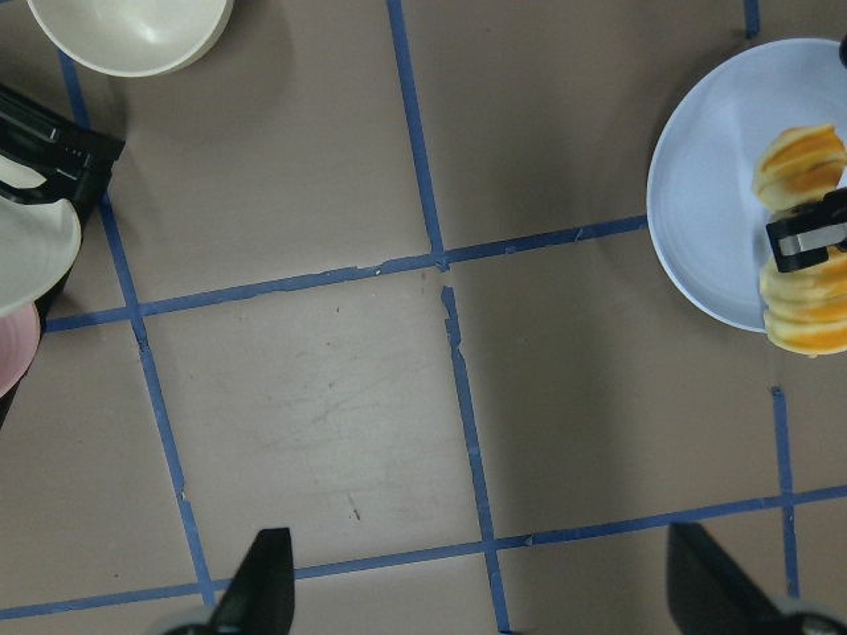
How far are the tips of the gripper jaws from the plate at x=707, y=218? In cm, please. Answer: 37.3 cm
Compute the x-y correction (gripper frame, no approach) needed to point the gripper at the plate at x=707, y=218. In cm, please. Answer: right by 19.1 cm, up by 9.8 cm
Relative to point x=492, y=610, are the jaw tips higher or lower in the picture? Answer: higher
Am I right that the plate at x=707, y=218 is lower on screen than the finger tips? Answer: no
